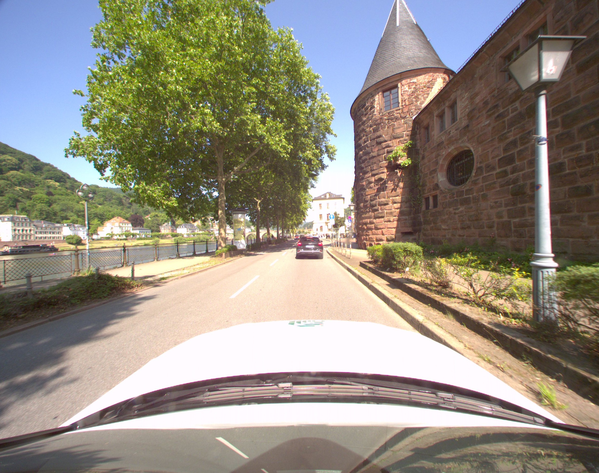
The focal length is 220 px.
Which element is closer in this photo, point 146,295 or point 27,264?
point 146,295

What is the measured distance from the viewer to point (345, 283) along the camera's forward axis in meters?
7.10

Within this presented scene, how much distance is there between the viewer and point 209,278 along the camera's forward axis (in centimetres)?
897

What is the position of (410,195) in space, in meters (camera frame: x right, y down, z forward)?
(7.09, -2.59, 14.93)

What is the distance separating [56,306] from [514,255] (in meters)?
12.9

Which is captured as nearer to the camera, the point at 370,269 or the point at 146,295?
the point at 146,295

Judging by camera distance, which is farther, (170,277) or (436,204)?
(436,204)

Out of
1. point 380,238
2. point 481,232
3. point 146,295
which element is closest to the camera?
point 146,295

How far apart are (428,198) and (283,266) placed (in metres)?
10.4

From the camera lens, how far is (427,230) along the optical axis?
1422 centimetres

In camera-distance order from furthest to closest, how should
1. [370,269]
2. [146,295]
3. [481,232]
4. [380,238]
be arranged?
[380,238] > [481,232] > [370,269] > [146,295]

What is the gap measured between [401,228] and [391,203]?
6.20 feet

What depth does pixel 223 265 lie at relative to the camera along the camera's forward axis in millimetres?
13462

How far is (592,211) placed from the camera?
6093 millimetres

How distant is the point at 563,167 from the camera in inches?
265

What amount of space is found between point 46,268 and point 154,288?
16.4 feet

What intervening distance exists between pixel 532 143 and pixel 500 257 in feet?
20.0

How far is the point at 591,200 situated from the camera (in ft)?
19.9

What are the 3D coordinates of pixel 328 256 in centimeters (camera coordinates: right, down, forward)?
(181, 152, 1632)

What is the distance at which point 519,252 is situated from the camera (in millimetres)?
8061

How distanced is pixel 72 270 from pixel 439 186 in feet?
60.0

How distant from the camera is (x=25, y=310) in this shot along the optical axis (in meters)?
4.69

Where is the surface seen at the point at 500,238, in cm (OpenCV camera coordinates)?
(788, 11, 899)
